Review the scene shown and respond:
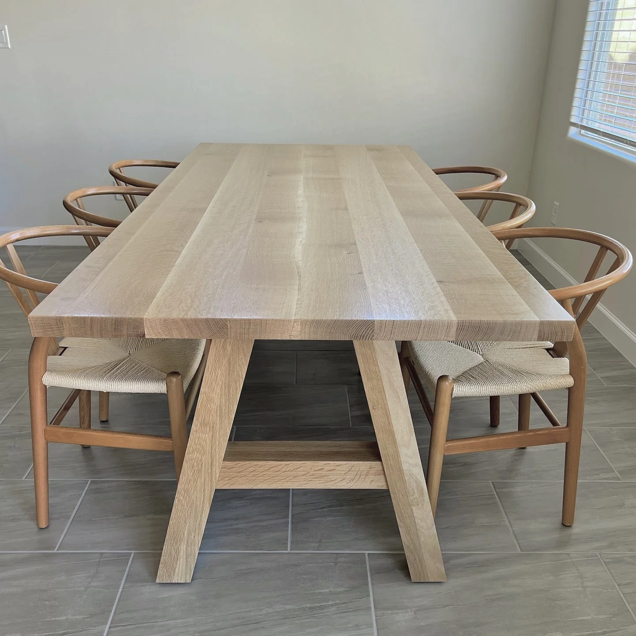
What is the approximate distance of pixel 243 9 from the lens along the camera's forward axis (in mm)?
3396

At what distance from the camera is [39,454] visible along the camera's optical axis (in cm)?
153

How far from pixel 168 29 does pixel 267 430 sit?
254 cm

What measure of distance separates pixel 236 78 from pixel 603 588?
315cm

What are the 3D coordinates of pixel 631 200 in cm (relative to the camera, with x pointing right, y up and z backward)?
(132, 49, -255)

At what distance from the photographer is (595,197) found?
9.44ft

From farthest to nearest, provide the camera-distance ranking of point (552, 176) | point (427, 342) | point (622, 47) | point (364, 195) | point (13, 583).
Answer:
point (552, 176)
point (622, 47)
point (364, 195)
point (427, 342)
point (13, 583)

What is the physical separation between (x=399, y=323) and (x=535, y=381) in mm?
579

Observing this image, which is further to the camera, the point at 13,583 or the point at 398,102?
the point at 398,102

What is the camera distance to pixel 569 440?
1.54 meters

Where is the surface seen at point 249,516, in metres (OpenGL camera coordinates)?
(-0.19, -0.54, -1.66)

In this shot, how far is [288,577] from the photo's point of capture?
146 cm

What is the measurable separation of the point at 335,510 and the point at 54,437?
30.0 inches

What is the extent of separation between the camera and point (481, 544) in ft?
5.14

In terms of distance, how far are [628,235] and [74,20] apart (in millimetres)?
3118

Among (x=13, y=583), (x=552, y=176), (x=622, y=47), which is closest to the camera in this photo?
(x=13, y=583)

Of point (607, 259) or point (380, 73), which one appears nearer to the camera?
point (607, 259)

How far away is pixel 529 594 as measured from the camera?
1.42 m

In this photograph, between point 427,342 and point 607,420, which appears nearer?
point 427,342

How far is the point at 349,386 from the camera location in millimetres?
2336

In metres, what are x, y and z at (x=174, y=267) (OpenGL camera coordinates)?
(-0.32, 0.11, -1.37)

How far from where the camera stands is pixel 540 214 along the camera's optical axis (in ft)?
11.7

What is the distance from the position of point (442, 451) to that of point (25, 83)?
3.35m
